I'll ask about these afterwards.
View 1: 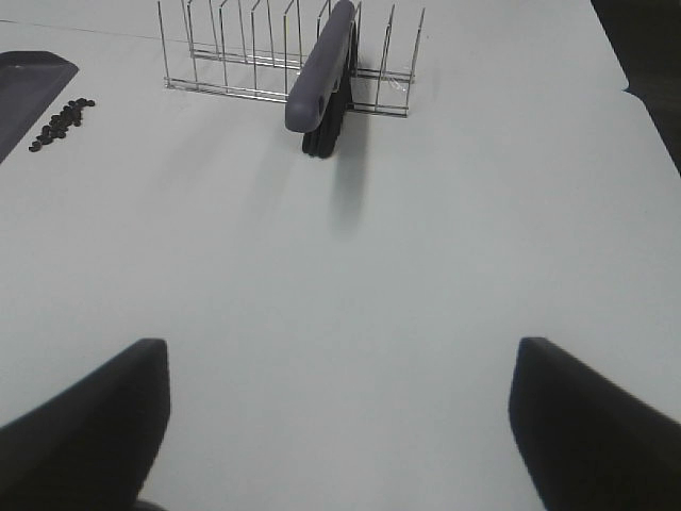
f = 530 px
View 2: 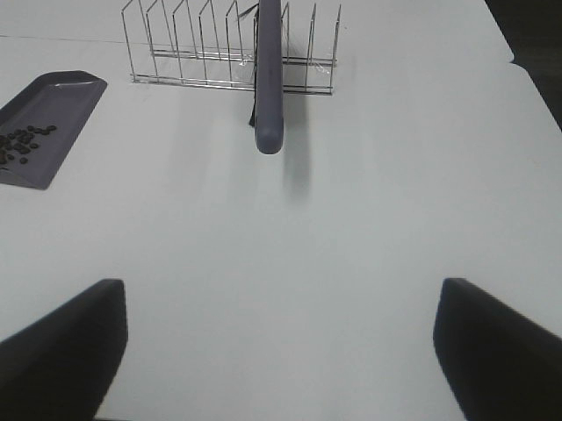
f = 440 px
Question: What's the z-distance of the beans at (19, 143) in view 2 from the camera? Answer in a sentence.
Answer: Along the camera's viewing axis, the beans at (19, 143) in view 2 is 55.9 cm out.

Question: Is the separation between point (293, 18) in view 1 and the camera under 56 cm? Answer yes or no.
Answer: No

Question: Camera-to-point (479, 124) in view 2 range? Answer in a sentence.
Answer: Point (479, 124) in view 2 lies at roughly 59.4 cm from the camera.

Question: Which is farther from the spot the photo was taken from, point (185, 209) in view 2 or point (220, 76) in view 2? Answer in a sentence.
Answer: Looking at point (185, 209) in view 2 and point (220, 76) in view 2, the one further back is point (220, 76) in view 2.

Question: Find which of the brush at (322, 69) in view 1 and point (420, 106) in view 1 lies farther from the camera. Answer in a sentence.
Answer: When the brush at (322, 69) in view 1 and point (420, 106) in view 1 are compared by camera distance, the farther is point (420, 106) in view 1.

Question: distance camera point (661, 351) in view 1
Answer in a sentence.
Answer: Seen from the camera, point (661, 351) in view 1 lies at a depth of 43.2 cm.

